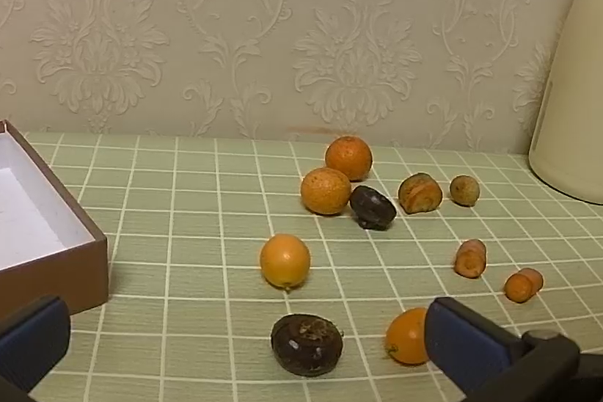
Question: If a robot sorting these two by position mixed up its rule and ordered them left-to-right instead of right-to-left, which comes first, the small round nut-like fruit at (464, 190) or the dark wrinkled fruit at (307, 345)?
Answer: the dark wrinkled fruit

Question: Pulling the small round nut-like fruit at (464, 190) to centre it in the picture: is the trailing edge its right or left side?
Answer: right

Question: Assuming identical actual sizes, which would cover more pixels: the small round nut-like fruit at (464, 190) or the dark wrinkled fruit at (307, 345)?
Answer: the dark wrinkled fruit

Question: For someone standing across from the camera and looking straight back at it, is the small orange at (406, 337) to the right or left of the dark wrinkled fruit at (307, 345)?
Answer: left

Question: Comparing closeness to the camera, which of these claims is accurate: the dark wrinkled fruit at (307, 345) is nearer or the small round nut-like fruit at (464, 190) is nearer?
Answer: the dark wrinkled fruit is nearer

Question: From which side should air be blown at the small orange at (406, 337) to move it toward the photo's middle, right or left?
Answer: right

